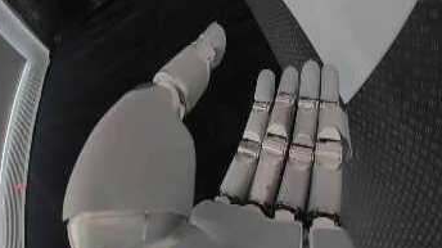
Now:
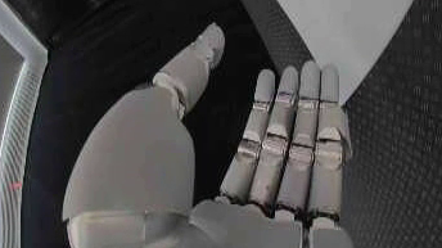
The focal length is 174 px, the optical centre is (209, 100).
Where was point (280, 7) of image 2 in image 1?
[283, 2]
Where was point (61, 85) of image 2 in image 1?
[63, 85]
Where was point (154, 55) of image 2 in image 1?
[156, 53]
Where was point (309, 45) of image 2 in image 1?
[313, 42]
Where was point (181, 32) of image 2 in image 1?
[183, 30]
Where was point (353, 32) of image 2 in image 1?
[359, 27]
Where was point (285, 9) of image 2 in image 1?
[289, 5]
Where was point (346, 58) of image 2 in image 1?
[351, 54]
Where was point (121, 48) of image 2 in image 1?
[122, 46]
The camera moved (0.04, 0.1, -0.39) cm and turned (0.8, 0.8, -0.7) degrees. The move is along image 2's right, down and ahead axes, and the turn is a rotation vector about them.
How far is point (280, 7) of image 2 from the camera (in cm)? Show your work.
Same point in image 1: (283, 2)
Lens distortion: too large to triangulate
Estimated depth: about 26.3 cm
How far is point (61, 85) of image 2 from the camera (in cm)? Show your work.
Same point in image 1: (63, 85)
Lens distortion: too large to triangulate
Estimated depth: about 115.6 cm
